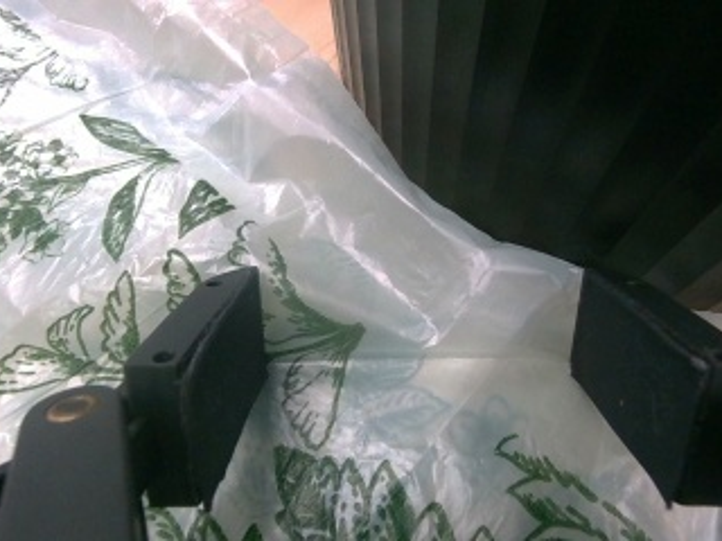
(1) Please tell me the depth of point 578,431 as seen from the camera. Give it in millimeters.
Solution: 84 mm
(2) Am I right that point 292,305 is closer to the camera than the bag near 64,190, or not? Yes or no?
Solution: Yes
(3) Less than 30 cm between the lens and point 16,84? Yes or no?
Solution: Yes
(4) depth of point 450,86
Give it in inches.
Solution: 3.1 in
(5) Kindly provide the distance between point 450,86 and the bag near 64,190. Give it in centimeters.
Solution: 9.0 cm
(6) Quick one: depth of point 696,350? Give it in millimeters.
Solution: 64 mm
